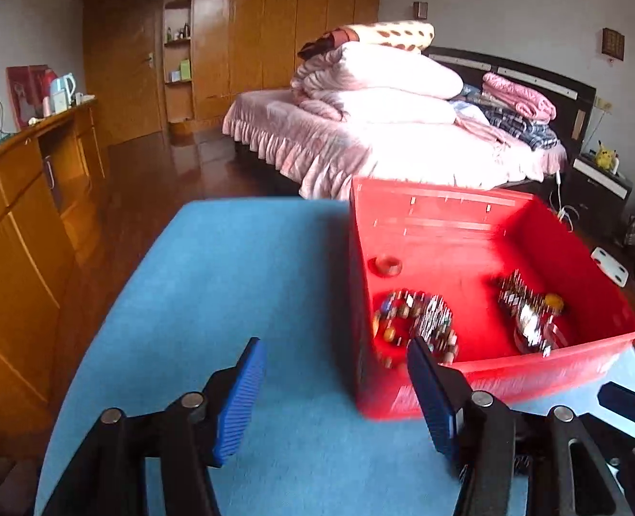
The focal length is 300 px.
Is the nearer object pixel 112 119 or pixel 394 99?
pixel 394 99

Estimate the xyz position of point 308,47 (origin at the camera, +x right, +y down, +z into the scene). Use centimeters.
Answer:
(-5.2, -90.4, 103.2)

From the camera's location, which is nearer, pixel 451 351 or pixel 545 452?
pixel 545 452

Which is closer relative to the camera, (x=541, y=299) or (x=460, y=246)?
(x=541, y=299)

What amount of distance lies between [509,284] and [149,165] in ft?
8.650

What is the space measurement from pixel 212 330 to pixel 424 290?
0.632 feet

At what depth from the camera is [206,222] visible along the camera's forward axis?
13.94 inches

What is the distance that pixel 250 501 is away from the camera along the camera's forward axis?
0.408 feet

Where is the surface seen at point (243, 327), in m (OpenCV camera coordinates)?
(-0.060, 0.055, 0.230)

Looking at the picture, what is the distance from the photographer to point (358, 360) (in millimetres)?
181

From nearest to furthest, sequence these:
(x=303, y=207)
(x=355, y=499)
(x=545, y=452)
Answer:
(x=545, y=452) < (x=355, y=499) < (x=303, y=207)

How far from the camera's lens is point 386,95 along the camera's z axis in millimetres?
975

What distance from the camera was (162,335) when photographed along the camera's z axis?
0.218m

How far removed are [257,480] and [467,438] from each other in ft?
0.447

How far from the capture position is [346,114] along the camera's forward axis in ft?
3.194

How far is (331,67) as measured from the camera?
934 millimetres

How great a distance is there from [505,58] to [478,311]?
2750 mm

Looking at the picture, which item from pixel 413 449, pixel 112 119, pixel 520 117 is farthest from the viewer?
pixel 112 119

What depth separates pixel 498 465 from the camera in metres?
0.043

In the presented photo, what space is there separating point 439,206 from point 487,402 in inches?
11.30

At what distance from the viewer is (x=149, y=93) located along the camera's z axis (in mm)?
2696

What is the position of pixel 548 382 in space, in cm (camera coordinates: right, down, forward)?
(16.2, 8.8, 14.6)

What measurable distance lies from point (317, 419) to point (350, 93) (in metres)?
1.065
